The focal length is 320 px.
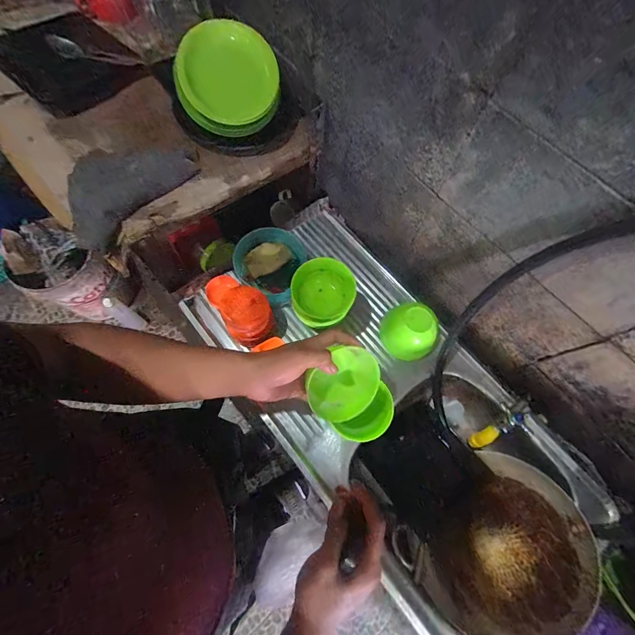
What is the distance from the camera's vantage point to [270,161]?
0.589 metres

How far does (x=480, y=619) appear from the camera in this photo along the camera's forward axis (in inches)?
20.49

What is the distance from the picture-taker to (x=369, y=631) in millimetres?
1100

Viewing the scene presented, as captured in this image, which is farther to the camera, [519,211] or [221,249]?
[221,249]

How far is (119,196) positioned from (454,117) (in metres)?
0.506

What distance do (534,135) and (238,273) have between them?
53.2 centimetres

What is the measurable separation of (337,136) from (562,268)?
1.401 ft

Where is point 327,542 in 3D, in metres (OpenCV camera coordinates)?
(0.011, 0.246, 0.356)

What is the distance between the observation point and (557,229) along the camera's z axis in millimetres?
389

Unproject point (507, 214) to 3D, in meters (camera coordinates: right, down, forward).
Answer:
(0.253, -0.136, 0.431)

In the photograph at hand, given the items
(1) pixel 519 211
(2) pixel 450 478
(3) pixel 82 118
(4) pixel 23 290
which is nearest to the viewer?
(1) pixel 519 211

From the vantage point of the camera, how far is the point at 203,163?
557 millimetres

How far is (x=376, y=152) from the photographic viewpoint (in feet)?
1.788

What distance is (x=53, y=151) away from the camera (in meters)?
0.605

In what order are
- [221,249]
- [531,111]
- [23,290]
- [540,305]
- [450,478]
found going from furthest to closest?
[23,290] → [221,249] → [450,478] → [540,305] → [531,111]

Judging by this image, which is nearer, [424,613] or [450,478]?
[424,613]

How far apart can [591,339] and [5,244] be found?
1.693m

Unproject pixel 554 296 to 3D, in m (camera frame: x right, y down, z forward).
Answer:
(0.326, -0.029, 0.446)

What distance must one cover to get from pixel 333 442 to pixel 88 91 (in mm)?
893

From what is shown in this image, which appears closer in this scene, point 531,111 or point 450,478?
point 531,111

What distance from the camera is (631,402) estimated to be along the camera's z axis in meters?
0.452

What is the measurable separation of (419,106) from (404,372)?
1.488 feet

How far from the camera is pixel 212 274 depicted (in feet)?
2.246
